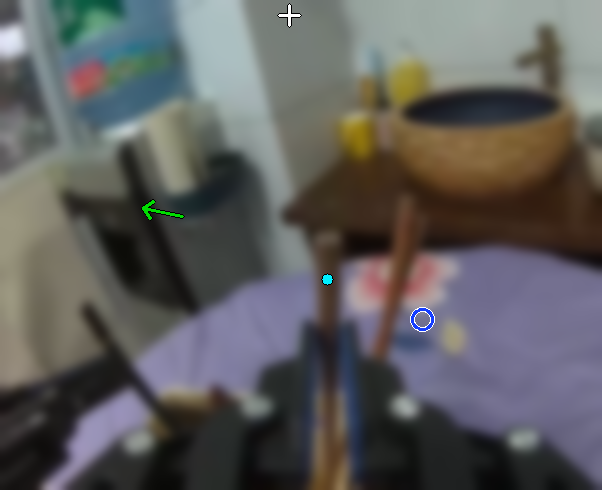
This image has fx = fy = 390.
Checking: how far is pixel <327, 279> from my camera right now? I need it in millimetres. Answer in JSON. {"answer_mm": 122}
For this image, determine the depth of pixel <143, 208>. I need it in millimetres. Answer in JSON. {"answer_mm": 729}
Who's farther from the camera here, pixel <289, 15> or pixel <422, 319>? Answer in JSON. {"answer": "pixel <289, 15>"}
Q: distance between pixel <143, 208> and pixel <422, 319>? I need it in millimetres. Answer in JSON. {"answer_mm": 569}
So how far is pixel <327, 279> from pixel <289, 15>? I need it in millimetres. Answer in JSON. {"answer_mm": 838}
